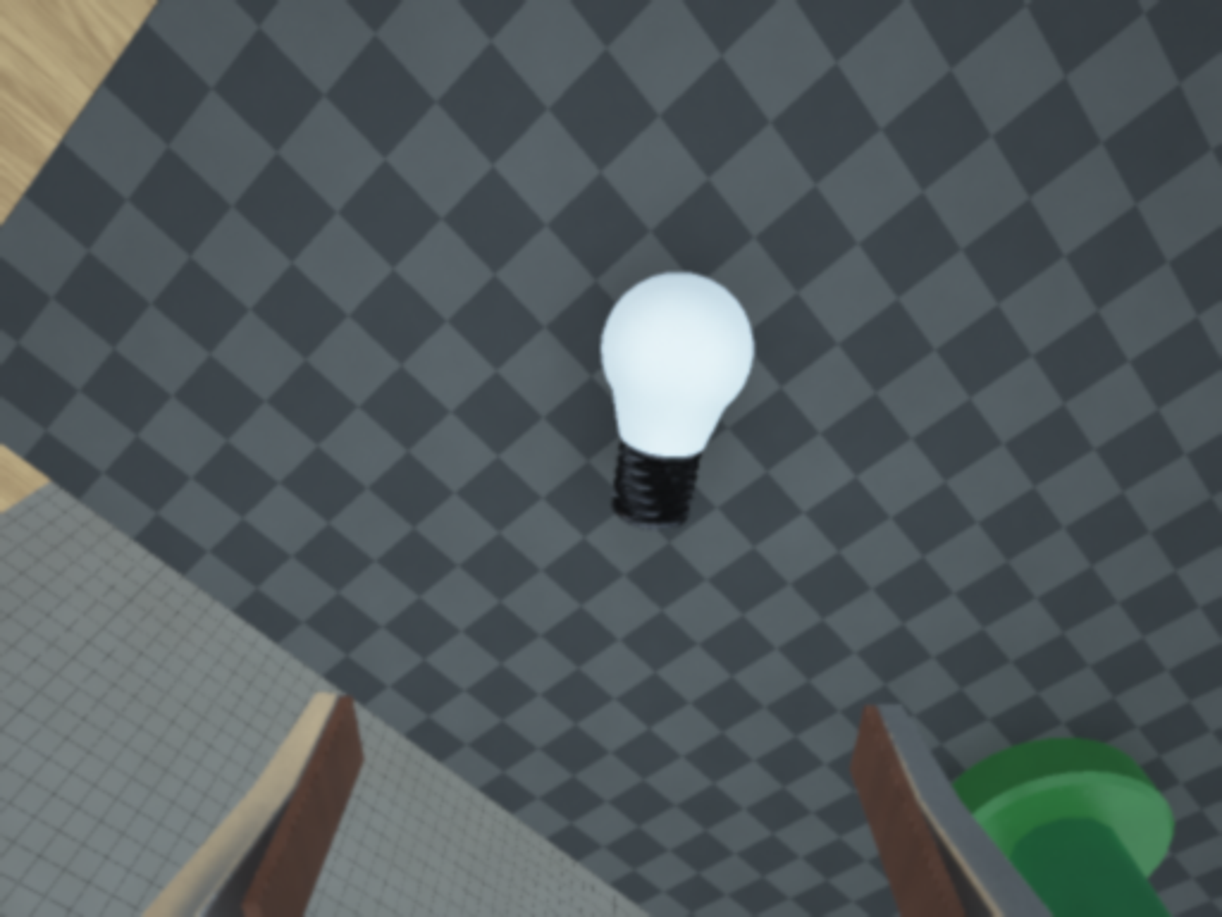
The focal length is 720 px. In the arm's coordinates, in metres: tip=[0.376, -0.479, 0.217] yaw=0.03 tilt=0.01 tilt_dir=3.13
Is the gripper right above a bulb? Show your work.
Bulb: at (669, 390)
Where the gripper would land: (616, 412)
Gap right in the picture ≈ 0.014 m
Gap up in the picture ≈ 0.024 m
Picture right, in the arm's axes = (cos(yaw), sin(yaw)) = (cos(0.03), sin(0.03)) = (1.000, 0.030)
Picture up, in the arm's axes = (-sin(yaw), cos(yaw)) = (-0.030, 1.000)
Move = gap right × picture right + gap up × picture up = 0.014 × (1.000, 0.030) + 0.024 × (-0.030, 1.000) = (0.013, 0.024) m
Target = tip + move = (0.376, -0.479) + (0.013, 0.024) = (0.389, -0.455) m
Length of the move = √(0.013² + 0.024²) = 0.027 m
Lined up (within 0.02 m)? 0.027 ≥ 0.02, so no
